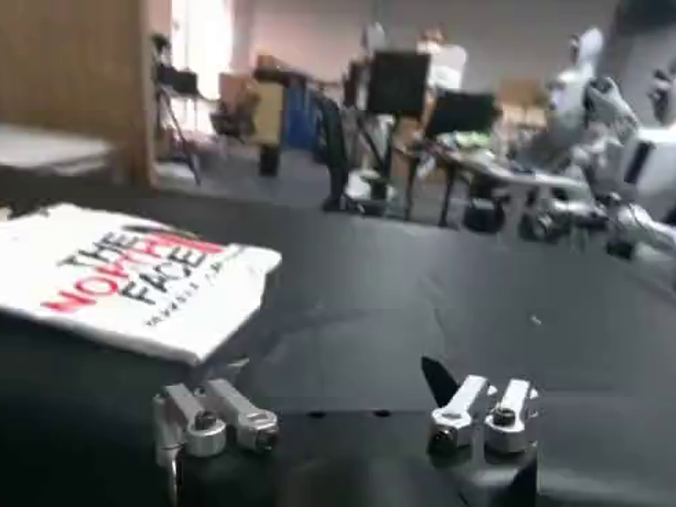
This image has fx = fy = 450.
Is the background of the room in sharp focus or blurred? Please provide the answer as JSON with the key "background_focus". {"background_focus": "blurred"}
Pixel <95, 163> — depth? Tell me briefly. Approximately 4.0 feet.
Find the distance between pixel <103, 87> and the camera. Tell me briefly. 4.9 feet from the camera.
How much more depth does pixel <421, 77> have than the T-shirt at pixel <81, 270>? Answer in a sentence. Pixel <421, 77> is 6.6 feet farther back.
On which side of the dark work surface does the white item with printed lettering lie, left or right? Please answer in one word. Left
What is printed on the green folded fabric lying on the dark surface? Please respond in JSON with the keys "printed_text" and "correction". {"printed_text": "THE NORTH FACE, with a further line of smaller lettering that is not clearly legible", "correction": "The fabric is white, not green."}
